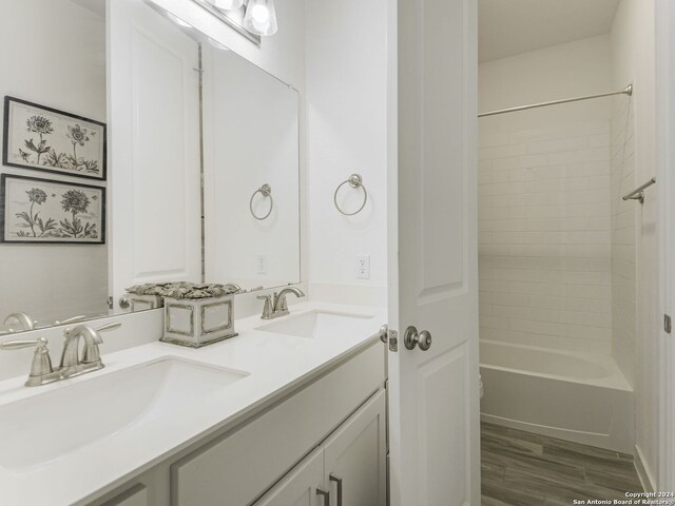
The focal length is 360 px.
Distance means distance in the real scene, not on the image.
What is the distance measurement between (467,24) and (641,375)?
190 cm

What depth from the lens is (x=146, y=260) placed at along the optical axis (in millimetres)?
1221

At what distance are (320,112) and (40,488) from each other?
1.91 m

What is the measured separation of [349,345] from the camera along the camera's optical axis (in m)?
1.18

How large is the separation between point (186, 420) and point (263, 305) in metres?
1.04

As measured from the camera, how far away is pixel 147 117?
1224mm

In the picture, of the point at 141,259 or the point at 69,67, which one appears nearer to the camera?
the point at 69,67

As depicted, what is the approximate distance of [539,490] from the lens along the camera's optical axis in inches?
67.8

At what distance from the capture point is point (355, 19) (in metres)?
1.88

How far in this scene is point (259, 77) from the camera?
5.78 feet

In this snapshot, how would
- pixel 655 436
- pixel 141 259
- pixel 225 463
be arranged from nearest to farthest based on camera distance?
pixel 225 463 < pixel 141 259 < pixel 655 436

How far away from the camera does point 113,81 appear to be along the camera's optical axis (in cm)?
111

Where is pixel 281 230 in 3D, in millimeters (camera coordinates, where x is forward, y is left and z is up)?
(1885, 297, 119)

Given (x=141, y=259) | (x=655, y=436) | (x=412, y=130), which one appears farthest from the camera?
(x=655, y=436)

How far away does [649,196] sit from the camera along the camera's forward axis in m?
1.70

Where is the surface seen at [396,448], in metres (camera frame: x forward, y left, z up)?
(0.97, -0.16, -0.53)

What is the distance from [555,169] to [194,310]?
2813 millimetres

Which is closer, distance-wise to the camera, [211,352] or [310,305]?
[211,352]

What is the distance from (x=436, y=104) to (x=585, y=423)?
6.94ft

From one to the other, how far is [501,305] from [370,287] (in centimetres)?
168

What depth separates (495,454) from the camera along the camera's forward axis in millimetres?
2021

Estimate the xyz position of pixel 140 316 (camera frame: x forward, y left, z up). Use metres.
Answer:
(1.16, 0.64, -0.21)

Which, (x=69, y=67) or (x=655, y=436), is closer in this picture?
(x=69, y=67)
